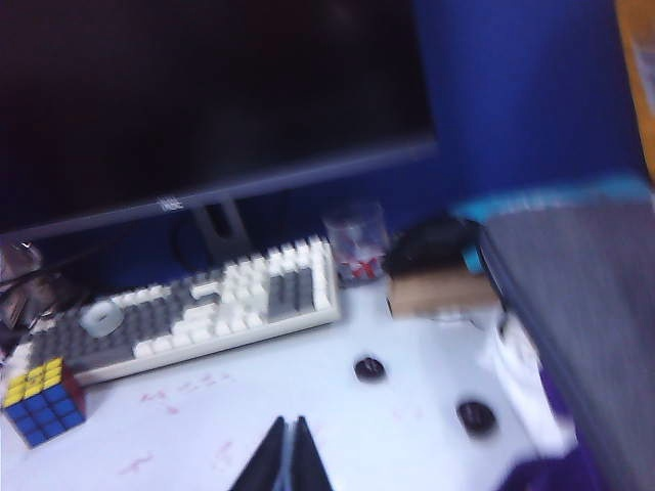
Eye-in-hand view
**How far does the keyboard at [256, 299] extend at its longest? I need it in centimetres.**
44.0cm.

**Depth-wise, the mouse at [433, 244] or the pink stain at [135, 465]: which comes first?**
The pink stain.

